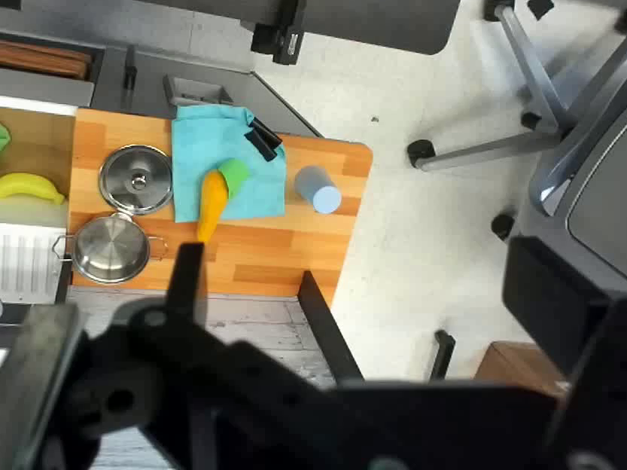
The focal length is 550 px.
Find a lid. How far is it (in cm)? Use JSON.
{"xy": [135, 169], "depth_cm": 69.7}
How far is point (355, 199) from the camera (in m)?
0.767
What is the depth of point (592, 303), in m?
0.117
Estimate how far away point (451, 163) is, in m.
1.377
